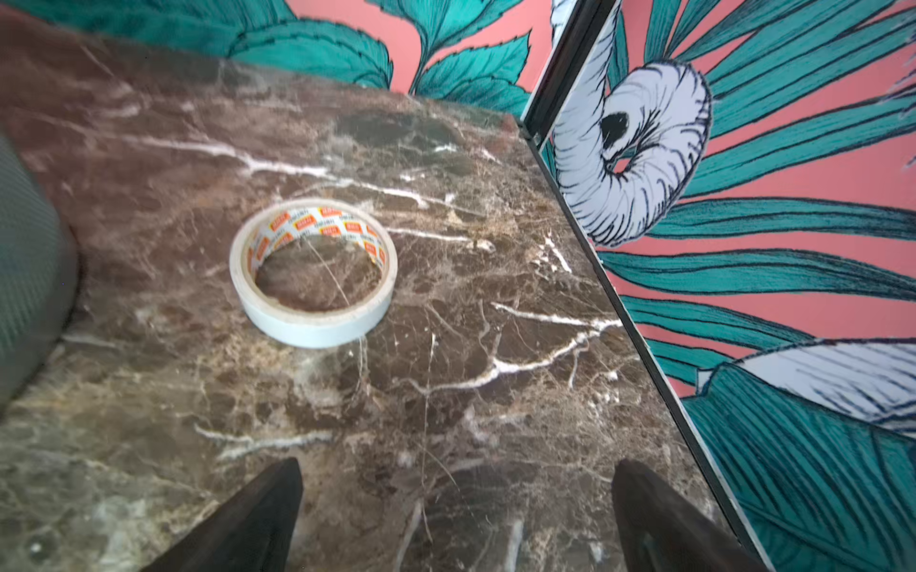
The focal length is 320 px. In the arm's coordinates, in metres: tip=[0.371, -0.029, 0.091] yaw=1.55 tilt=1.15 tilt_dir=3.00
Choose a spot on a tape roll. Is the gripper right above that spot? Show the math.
Tape roll: at (307, 217)
Spot straight below the gripper: (407, 512)
Gap right in the picture ~ -0.084 m
Gap up in the picture ~ 0.152 m
Picture right, in the arm's axes = (cos(yaw), sin(yaw)) = (cos(1.55), sin(1.55)) = (0.021, 1.000)
Picture up, in the arm's axes = (-sin(yaw), cos(yaw)) = (-1.000, 0.021)
Move = gap right * picture right + gap up * picture up = -0.084 * (0.021, 1.000) + 0.152 * (-1.000, 0.021) = (-0.154, -0.081) m
Goal = tip + move = (0.371, -0.029) + (-0.154, -0.081) = (0.217, -0.110) m
Distance to move = sqrt((-0.154)**2 + (-0.081)**2) = 0.174 m
Lined up (within 0.02 m)? 0.174 >= 0.02, so no
